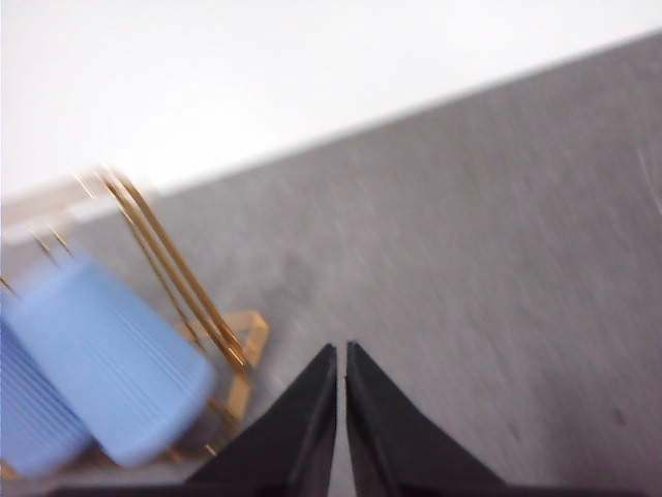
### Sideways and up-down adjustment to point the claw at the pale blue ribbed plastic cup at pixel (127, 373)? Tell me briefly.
Move 124mm left and 95mm down.

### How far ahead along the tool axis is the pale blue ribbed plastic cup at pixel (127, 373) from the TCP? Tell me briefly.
The pale blue ribbed plastic cup at pixel (127, 373): 125mm.

